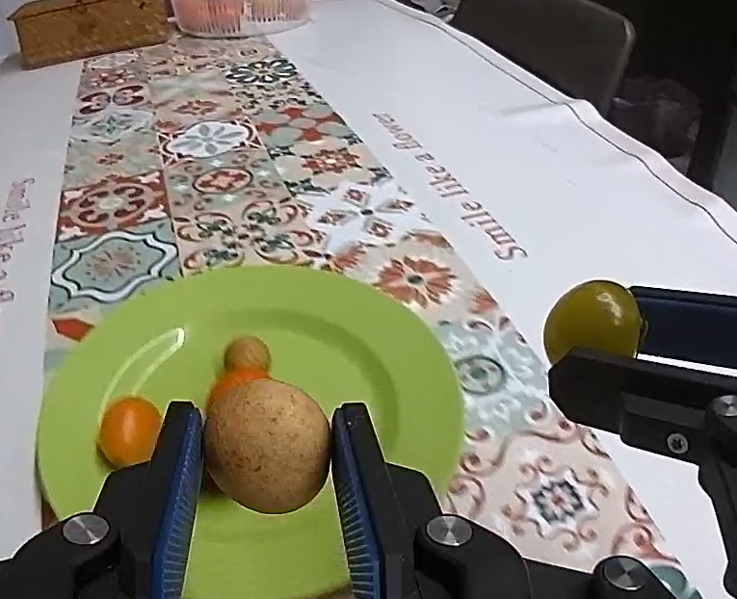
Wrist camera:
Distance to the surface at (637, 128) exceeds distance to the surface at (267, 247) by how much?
1625 mm

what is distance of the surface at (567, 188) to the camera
503 mm

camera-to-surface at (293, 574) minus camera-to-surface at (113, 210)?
-237 mm

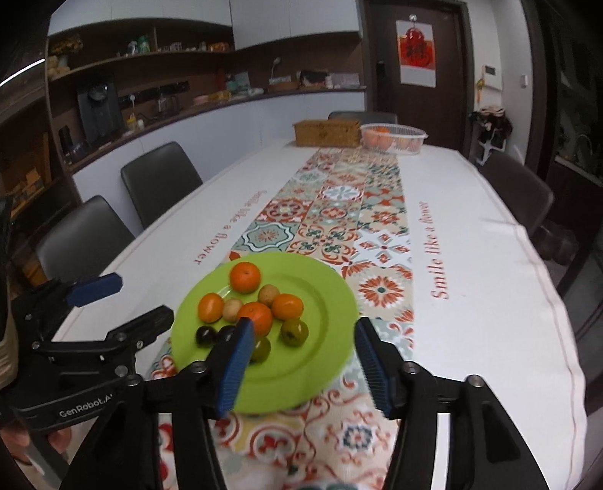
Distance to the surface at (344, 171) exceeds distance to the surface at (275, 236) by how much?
224 mm

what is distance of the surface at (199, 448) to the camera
40 mm

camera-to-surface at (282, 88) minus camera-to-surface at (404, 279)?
1374 mm

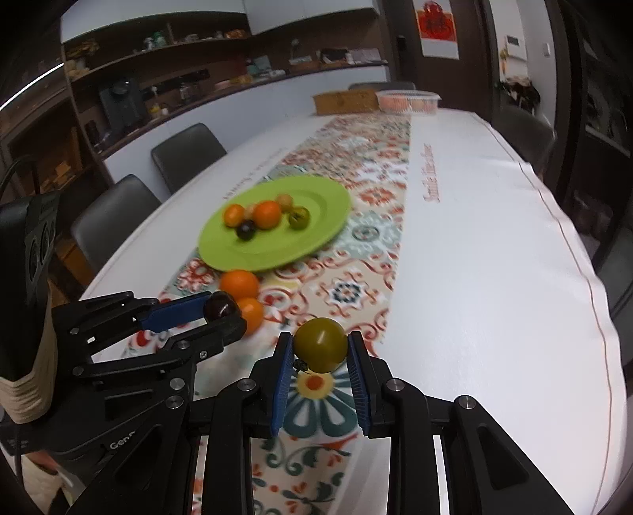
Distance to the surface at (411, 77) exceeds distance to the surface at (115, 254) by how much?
1127 mm

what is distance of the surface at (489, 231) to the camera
250 mm

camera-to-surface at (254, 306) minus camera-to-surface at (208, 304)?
60 mm

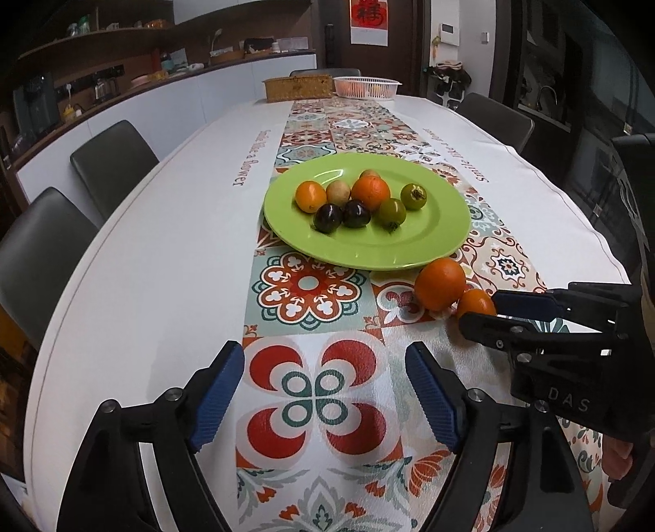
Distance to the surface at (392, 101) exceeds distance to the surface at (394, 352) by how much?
582 mm

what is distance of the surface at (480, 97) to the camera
569 mm

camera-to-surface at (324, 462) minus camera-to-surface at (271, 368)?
-40 mm

